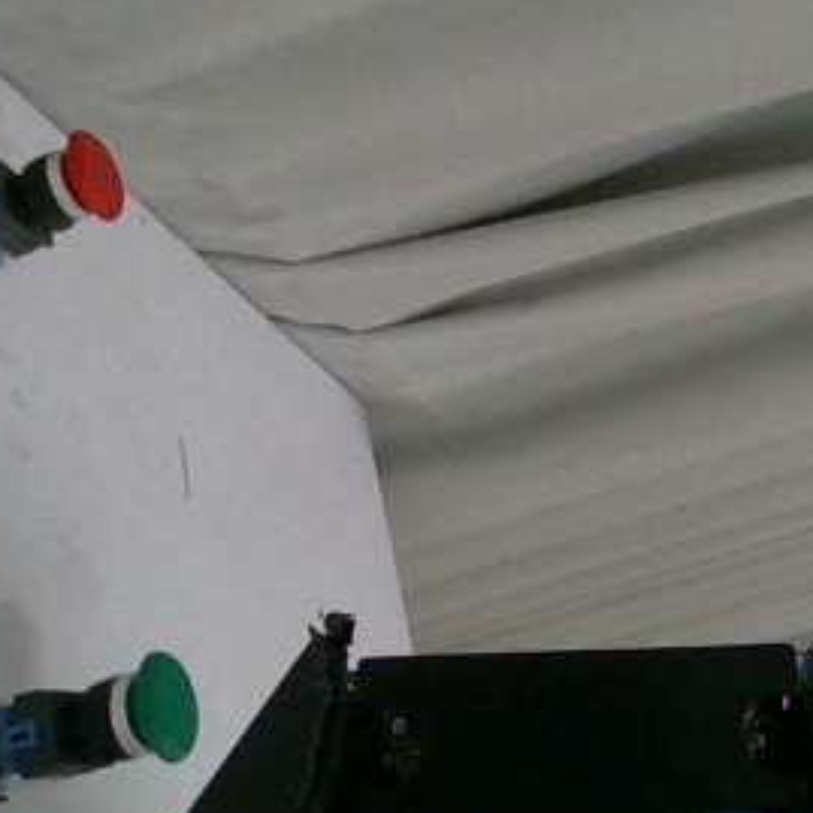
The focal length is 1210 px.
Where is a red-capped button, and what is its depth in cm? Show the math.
Position in the image: (92, 173)
Endpoints: (81, 132), (102, 217)
Span in the image = √((102 − 81)² + (217 − 132)²) = 88 px
Actual span ≈ 3.5 cm
Depth = focal length × actual span ÷ span in the image = 1210 × 3.5 ÷ 88 = 48.1 cm
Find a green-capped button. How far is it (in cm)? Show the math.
Position in the image: (164, 717)
Endpoints: (163, 654), (163, 757)
Span in the image = 757 − 654 = 103 px
Actual span ≈ 3.5 cm
Depth = focal length × actual span ÷ span in the image = 1210 × 3.5 ÷ 103 = 41.1 cm
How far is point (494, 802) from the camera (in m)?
0.084
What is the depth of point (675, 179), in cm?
75.0
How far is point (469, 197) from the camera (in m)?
0.730
